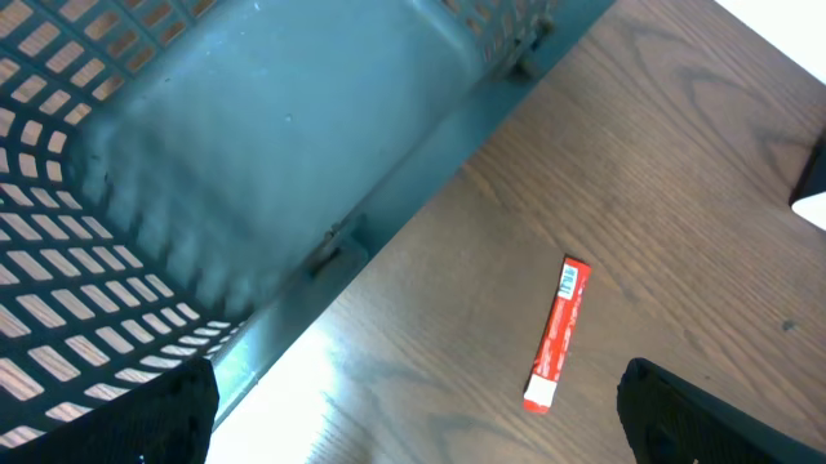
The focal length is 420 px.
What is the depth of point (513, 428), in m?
0.419
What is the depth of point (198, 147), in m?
0.405
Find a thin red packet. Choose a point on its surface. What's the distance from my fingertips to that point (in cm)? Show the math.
Where the fingertips would meet: pixel (411, 380), depth ≈ 9.5 cm
Thin red packet: pixel (549, 361), depth ≈ 42.5 cm
Forward = object depth - fingertip depth = 42.5 - 9.5 = 33.0 cm
Right of the fingertips ≈ 13.6 cm
Down from the fingertips ≈ 9.7 cm
Distance = √(forward² + right² + down²) = √(33.0² + 13.6² + 9.7²) = 37.0 cm
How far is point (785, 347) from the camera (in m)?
0.453
